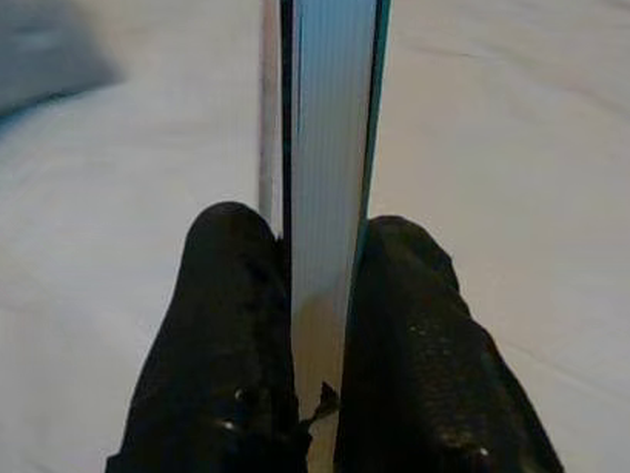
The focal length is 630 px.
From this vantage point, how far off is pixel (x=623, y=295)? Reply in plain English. In camera coordinates, pixel (x=623, y=295) has a depth of 35.8 centimeters.
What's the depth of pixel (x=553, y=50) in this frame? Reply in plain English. The distance from the camera to pixel (x=553, y=50) is 56.4 centimeters.
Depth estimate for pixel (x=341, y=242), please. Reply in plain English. Pixel (x=341, y=242) lies at roughly 7.4 centimeters from the camera.
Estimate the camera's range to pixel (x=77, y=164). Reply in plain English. The scene depth at pixel (x=77, y=164) is 41.6 centimeters.
